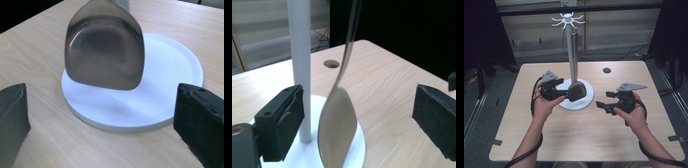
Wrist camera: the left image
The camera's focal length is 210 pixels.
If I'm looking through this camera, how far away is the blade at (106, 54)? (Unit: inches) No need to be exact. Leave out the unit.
9
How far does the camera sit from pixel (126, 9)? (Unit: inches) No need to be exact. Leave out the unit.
10
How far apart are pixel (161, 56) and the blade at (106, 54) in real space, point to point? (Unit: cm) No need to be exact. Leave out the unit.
15
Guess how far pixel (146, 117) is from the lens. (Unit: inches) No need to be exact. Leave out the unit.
10
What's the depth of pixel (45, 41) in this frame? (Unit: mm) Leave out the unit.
448
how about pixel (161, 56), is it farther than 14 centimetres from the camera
Yes
